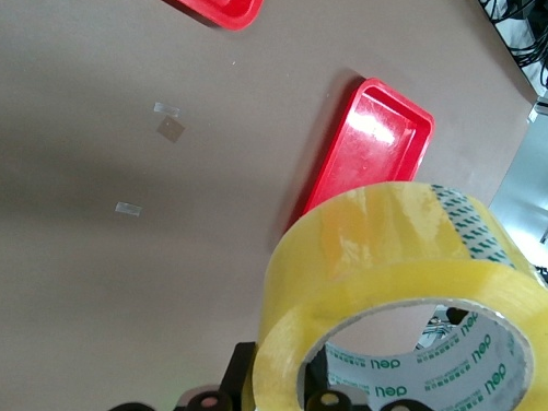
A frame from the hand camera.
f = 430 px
Q: Looking at this photo, what's the depth of the surface at column 143, row 314 in inches? Use a full sentence.
A: The surface at column 143, row 314 is at a depth of 24.8 in.
Q: I'm checking: the surface at column 344, row 54 further than 10 in from the camera? Write 1 for yes and 0 for no.
A: 1
Q: distance camera the surface at column 45, row 343
Report lengths in inches. Use a full sentence.
A: Relative to the camera, the surface at column 45, row 343 sits at a depth of 21.8 in.
Q: How far from the camera would you say the surface at column 272, row 186 is in inches? Use a full sentence.
A: Measured from the camera, the surface at column 272, row 186 is 27.0 in away.
Q: the depth at the surface at column 105, row 266 in inches? Use a full sentence.
A: The surface at column 105, row 266 sits 22.1 in from the camera.
Q: Can you tell me whether the surface at column 374, row 389 or the surface at column 315, row 77 is closer to the camera? Use a full sentence.
A: Comparing how far the surface at column 374, row 389 and the surface at column 315, row 77 are from the camera, the nearer is the surface at column 374, row 389.
Q: how far is it the surface at column 344, row 54 to the surface at column 143, row 314
Report lengths in inches. Use a full sentence.
A: Measured point to point, the surface at column 344, row 54 and the surface at column 143, row 314 are 19.7 in apart.
